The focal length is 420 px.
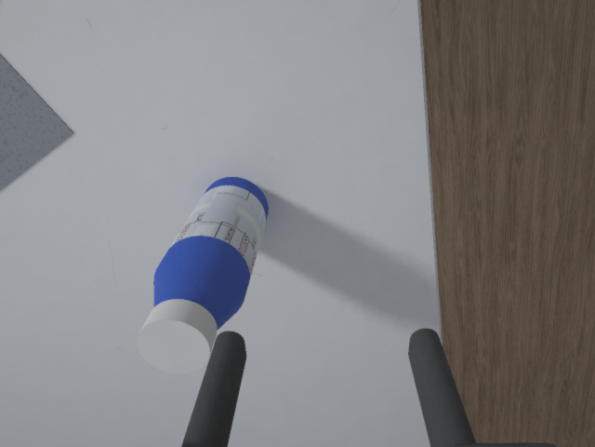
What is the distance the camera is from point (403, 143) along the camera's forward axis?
26.5 centimetres

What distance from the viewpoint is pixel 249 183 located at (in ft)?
0.923

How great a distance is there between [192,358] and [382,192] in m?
0.163

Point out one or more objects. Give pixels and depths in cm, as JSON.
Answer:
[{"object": "bottle", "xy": [204, 276], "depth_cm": 19.4}]

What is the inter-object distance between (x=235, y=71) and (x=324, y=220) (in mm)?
112

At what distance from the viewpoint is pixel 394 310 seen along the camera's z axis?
0.329m

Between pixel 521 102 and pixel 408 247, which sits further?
pixel 521 102

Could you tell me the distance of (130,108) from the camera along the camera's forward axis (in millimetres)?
267

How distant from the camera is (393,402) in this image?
378 mm

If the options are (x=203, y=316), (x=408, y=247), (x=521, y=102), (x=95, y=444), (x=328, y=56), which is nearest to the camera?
(x=203, y=316)

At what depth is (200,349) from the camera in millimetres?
178

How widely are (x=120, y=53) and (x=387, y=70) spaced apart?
0.156 m

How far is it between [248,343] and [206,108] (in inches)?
7.61

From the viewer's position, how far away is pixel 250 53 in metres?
0.247

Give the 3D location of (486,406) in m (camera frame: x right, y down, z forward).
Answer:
(0.628, 0.606, 1.360)

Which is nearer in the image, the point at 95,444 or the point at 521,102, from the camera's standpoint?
the point at 95,444

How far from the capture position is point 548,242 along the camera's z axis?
106.1 cm

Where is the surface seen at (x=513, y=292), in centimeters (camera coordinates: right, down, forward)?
(60.4, 19.3, 114.1)
